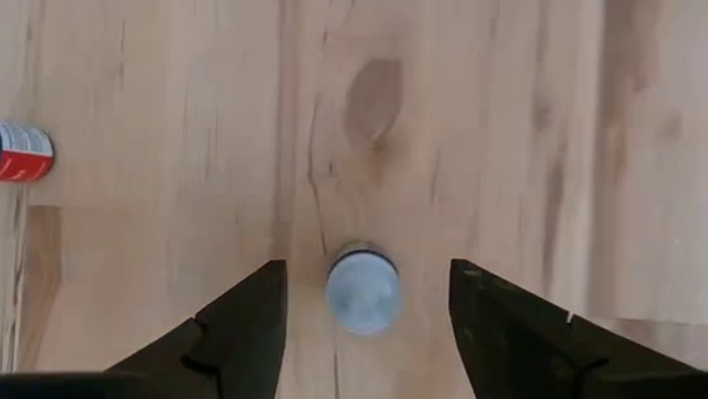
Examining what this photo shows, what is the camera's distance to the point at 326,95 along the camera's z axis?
138mm

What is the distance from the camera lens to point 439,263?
0.136 metres

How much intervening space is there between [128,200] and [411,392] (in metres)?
0.107

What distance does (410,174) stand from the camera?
13.7 centimetres

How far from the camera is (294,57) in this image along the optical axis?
138mm

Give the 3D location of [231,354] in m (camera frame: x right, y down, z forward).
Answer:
(-0.017, 0.022, 0.061)

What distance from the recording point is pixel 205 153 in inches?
5.45

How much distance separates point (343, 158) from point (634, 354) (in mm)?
92

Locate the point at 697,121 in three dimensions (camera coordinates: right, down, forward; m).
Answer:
(0.100, -0.023, 0.135)

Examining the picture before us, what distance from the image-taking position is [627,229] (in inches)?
5.30

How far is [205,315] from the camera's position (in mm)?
72

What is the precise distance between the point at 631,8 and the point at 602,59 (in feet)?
0.056

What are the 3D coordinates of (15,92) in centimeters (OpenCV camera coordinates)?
(-11.3, -3.6, 14.1)

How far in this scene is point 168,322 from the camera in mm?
138

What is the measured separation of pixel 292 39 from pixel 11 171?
3.64 inches

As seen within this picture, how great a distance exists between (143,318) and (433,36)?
0.127 meters

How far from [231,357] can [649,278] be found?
0.416ft

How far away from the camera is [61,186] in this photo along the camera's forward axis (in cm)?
14.0
